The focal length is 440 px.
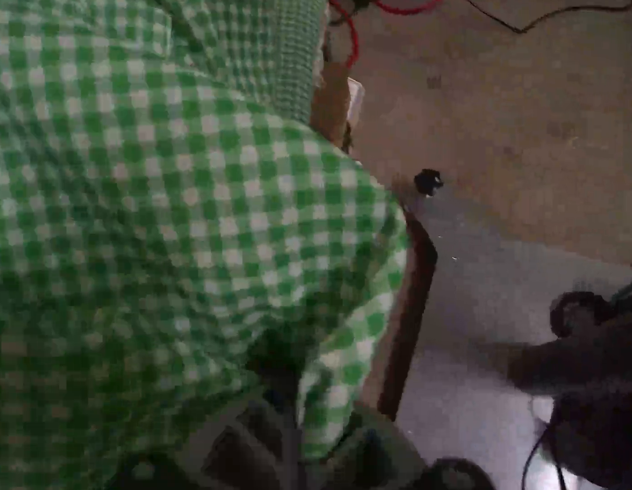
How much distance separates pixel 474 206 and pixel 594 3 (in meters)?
0.783

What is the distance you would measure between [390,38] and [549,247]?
746 mm

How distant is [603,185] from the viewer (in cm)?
105.7

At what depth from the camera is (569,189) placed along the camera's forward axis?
1068 mm

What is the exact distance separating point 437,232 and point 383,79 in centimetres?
49.4

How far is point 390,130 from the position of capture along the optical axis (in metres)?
1.176

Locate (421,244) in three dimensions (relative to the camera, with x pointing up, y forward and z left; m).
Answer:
(0.003, 1.035, -0.250)

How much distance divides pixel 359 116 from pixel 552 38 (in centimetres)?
60.6

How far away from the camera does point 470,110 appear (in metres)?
1.168

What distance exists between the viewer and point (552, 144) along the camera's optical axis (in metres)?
1.108

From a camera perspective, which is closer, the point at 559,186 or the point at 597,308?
the point at 597,308

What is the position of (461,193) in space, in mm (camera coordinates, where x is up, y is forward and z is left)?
(131, 1102, -366)

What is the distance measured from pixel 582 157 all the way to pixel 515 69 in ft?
1.009

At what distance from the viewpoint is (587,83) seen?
1.145m

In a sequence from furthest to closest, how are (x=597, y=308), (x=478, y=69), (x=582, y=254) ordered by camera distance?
(x=478, y=69) > (x=582, y=254) > (x=597, y=308)

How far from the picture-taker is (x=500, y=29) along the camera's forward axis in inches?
48.40

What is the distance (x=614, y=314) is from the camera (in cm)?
82.8

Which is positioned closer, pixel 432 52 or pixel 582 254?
pixel 582 254

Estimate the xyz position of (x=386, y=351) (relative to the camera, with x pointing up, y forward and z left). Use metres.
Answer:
(-0.246, 1.021, -0.170)

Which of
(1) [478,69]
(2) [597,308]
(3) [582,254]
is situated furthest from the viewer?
(1) [478,69]

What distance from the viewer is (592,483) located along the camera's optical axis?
0.736 metres

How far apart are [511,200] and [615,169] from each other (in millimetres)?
288

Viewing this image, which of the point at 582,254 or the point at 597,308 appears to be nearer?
the point at 597,308
